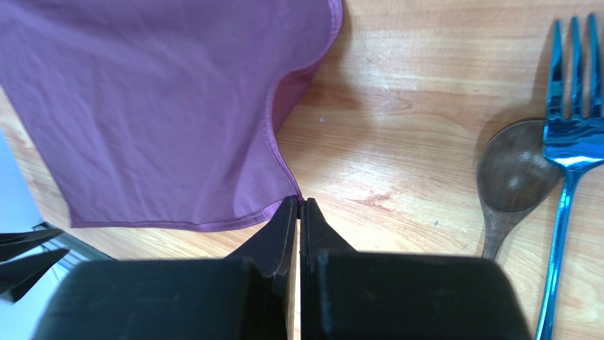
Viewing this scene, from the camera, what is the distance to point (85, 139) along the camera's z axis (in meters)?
0.355

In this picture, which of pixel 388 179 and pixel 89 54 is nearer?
pixel 388 179

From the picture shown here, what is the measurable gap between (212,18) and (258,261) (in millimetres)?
180

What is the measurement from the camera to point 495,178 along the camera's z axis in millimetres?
140

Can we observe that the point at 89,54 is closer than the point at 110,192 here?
Yes

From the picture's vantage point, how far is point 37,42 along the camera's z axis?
1.067ft

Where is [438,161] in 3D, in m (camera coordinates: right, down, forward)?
(0.075, -0.004, 0.163)

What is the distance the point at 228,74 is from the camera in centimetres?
21.3

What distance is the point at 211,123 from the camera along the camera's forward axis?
0.794ft

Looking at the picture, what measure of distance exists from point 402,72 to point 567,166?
81 millimetres

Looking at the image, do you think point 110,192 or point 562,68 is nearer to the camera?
point 562,68

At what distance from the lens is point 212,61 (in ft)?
0.707

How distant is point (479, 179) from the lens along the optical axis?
146 millimetres

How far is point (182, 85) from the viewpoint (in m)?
0.242

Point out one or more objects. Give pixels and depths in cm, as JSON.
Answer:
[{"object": "blue fork", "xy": [573, 127], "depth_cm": 11.5}, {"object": "spoon", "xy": [512, 177], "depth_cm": 13.6}, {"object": "napkin", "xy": [163, 106], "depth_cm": 26.5}]

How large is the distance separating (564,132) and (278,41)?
0.146 m

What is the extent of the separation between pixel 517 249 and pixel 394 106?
10.0cm

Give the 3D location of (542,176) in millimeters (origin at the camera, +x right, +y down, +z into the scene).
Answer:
(106, 3, 130)
